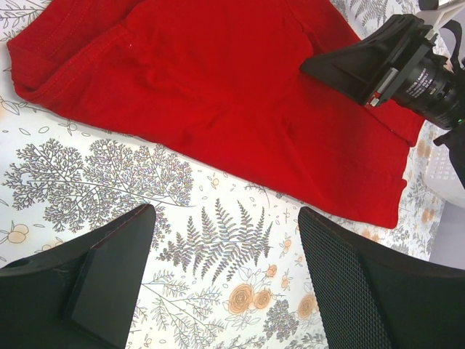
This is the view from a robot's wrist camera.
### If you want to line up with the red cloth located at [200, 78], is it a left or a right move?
Left

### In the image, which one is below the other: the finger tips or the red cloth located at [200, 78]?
The finger tips

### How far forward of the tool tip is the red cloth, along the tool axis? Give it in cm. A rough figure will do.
Approximately 16 centimeters

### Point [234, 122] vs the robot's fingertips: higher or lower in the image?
Higher

